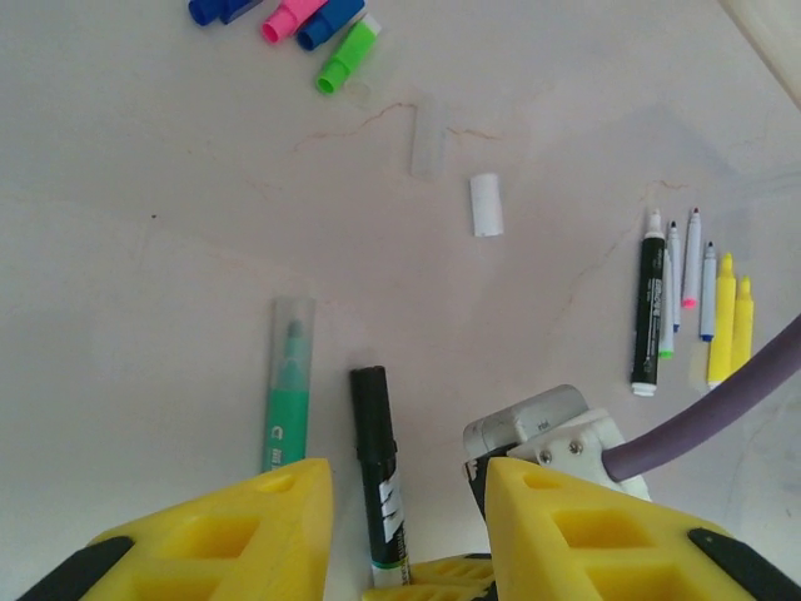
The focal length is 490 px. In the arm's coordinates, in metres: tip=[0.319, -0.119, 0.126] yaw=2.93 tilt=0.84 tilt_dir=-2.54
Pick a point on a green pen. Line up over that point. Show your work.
Green pen: pixel (288, 401)
Spot straight below the gripper: (227, 426)
Offset right in the image ≈ 0.019 m
Offset up in the image ≈ 0.009 m
Image right, in the arm's axes = (cos(yaw), sin(yaw)) = (cos(2.93), sin(2.93)) = (-0.978, 0.210)
Image up, in the arm's axes = (-sin(yaw), cos(yaw)) = (-0.210, -0.978)
Move = offset right × image right + offset up × image up = 0.019 × (-0.978, 0.210) + 0.009 × (-0.210, -0.978) = (-0.020, -0.005) m
Goal = tip + move = (0.319, -0.119) + (-0.020, -0.005) = (0.299, -0.124) m
Length of the move = √((-0.020)² + (-0.005)²) = 0.021 m
Lined up already (within 0.02 m)? 0.021 ≥ 0.02, so no
